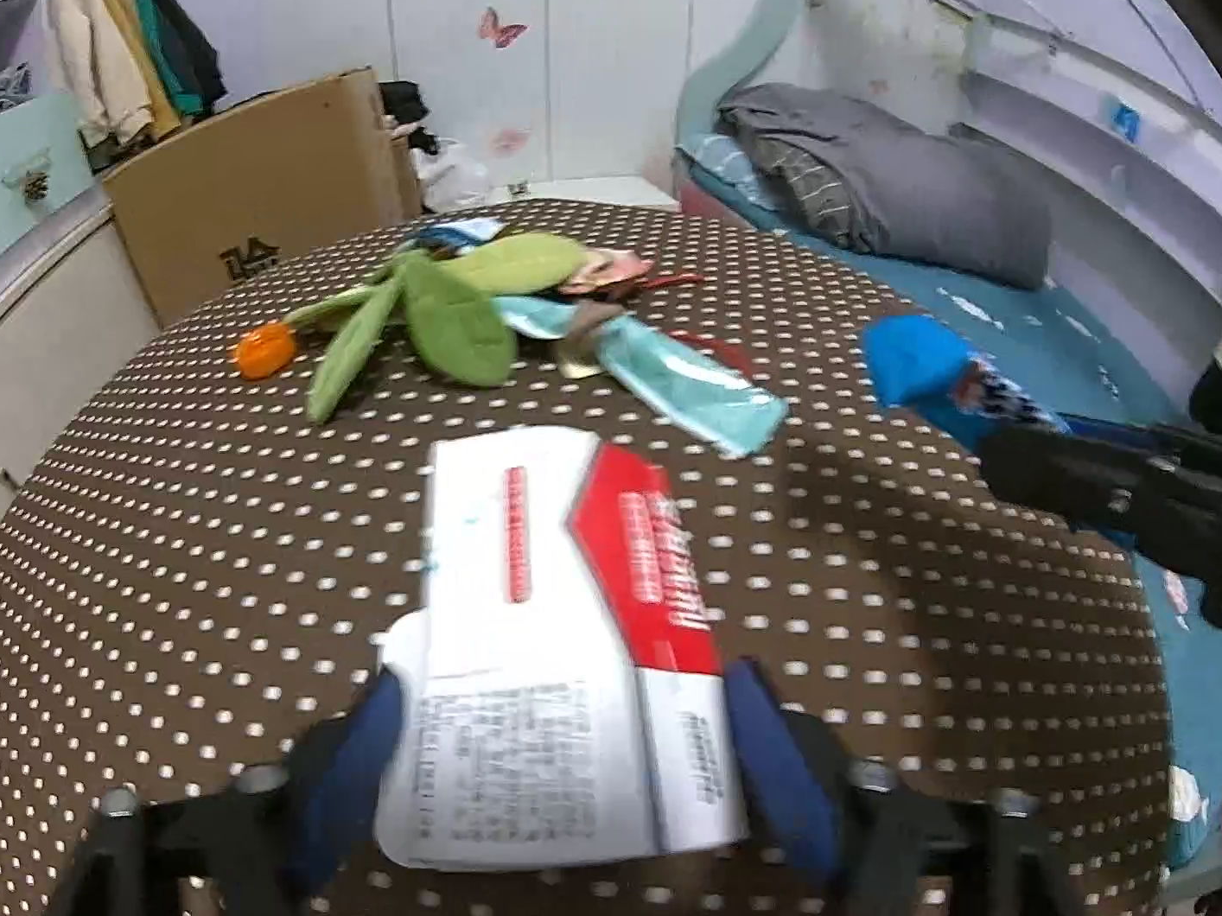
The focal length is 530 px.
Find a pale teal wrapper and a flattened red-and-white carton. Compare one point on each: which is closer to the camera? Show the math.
Pale teal wrapper: at (688, 378), depth ≈ 17.7 cm
Flattened red-and-white carton: at (558, 621), depth ≈ 11.1 cm
Depths: 11.1 < 17.7
Answer: flattened red-and-white carton
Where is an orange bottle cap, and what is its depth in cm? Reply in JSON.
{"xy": [264, 352], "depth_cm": 20.5}
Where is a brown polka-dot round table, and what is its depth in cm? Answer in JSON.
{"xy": [169, 577], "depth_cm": 14.8}
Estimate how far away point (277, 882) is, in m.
0.050
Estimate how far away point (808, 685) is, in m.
0.121
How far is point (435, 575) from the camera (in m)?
0.123
